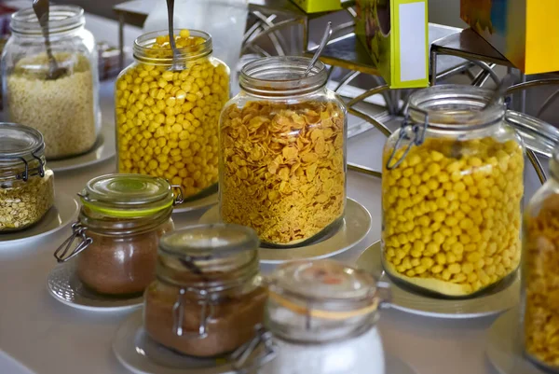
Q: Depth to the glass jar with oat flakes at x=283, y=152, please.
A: 53.4 in
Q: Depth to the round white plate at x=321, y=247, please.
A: 55.5 in
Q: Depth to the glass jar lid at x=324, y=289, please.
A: 43.3 in
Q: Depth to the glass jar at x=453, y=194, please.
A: 49.0 in
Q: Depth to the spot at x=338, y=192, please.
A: 56.3 in
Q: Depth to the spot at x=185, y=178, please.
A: 60.4 in
